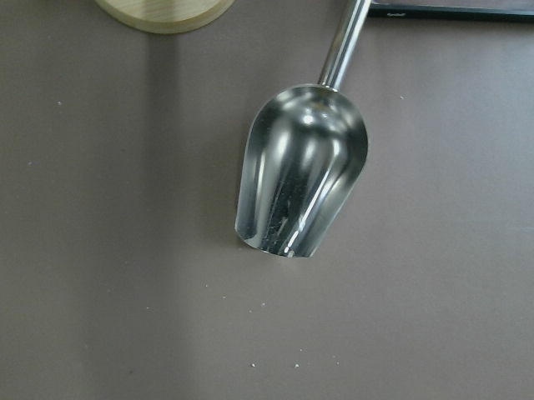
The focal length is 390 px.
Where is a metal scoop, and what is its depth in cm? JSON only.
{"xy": [306, 145], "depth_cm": 31.7}
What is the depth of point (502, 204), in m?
0.364
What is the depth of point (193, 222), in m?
0.338
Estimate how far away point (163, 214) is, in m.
0.336
